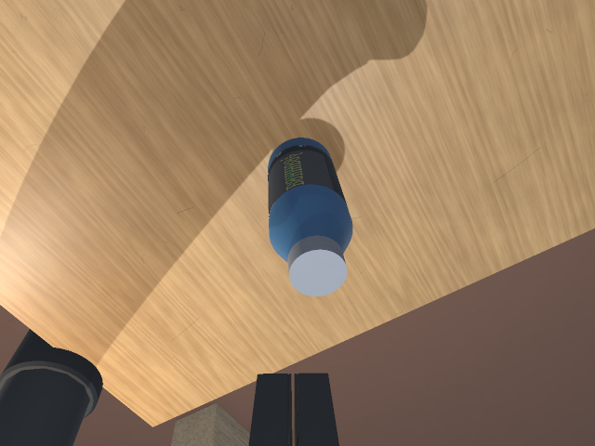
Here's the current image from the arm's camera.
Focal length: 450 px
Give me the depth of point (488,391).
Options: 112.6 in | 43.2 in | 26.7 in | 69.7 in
69.7 in
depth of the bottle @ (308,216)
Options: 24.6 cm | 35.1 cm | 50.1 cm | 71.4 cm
24.6 cm
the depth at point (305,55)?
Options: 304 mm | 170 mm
304 mm
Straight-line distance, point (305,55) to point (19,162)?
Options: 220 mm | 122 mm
220 mm
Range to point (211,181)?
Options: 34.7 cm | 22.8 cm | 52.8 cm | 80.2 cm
34.7 cm
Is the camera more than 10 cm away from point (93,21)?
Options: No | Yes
Yes
